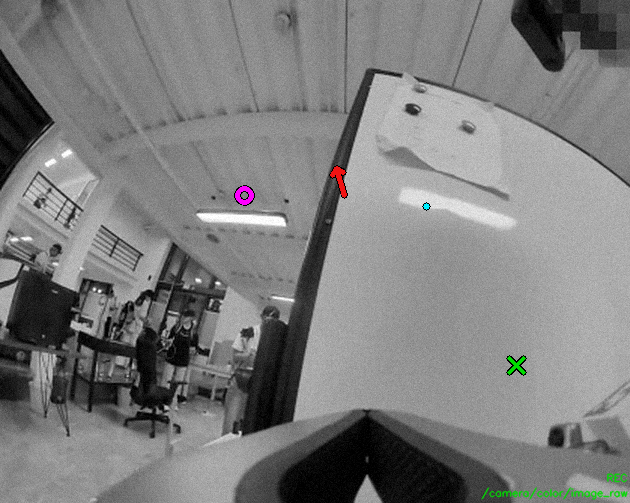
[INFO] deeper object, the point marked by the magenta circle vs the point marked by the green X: point marked by the magenta circle
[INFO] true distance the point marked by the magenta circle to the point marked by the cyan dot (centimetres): 265
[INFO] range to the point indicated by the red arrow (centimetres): 27
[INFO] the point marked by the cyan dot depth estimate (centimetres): 24
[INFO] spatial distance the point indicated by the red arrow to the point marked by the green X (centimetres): 29
